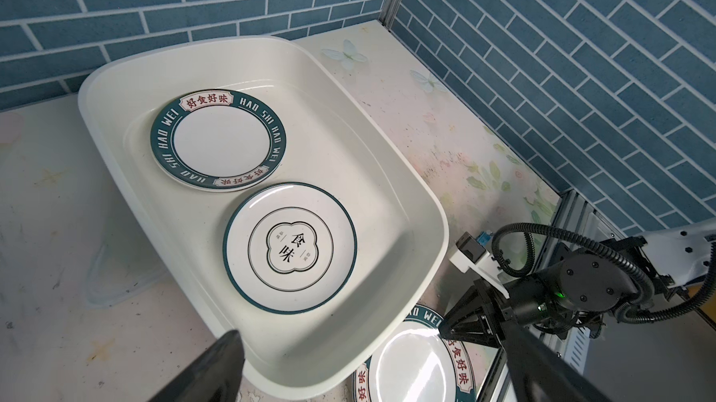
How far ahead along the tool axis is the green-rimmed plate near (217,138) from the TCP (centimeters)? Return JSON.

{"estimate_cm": 34.7}

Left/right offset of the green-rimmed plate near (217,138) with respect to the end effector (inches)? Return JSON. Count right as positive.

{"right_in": -9.4}

